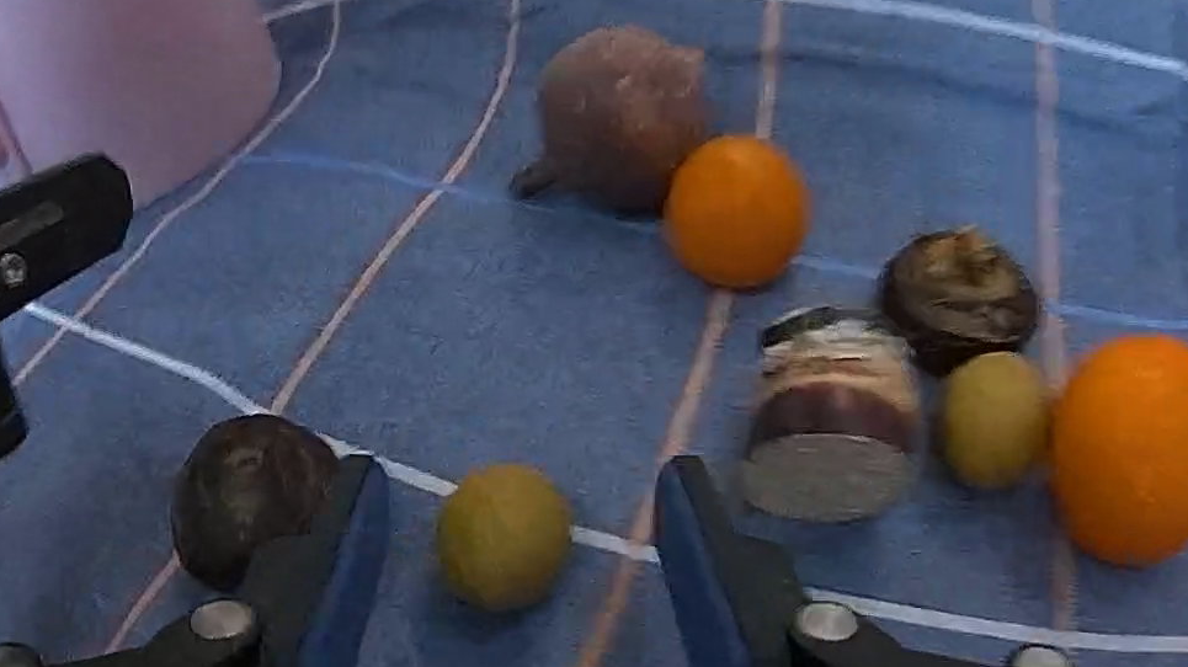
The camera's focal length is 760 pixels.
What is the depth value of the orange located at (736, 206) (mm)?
around 173 millimetres
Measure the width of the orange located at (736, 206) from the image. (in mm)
around 35 millimetres
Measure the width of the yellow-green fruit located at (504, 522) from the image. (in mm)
around 24 millimetres
